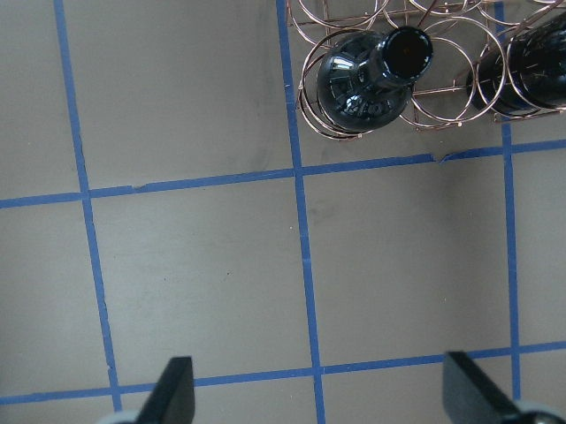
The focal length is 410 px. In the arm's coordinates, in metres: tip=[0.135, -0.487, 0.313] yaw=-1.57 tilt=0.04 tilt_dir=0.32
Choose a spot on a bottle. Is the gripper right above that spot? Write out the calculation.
Bottle: pixel (537, 52)
Where the gripper would land: (300, 247)
Error right in the image ~ 0.183 m
Error up in the image ~ 0.172 m
Image right, in the arm's axes = (cos(yaw), sin(yaw)) = (cos(-1.57), sin(-1.57)) = (0.001, -1.000)
Image up, in the arm's axes = (-sin(yaw), cos(yaw)) = (1.000, 0.001)
Move = error right * image right + error up * image up = 0.183 * (0.001, -1.000) + 0.172 * (1.000, 0.001) = (0.172, -0.183) m
Goal = tip + move = (0.135, -0.487) + (0.172, -0.183) = (0.307, -0.670) m
Distance to move = sqrt(0.172**2 + (-0.183)**2) = 0.251 m
Lined up (within 0.02 m)? 0.251 >= 0.02, so no
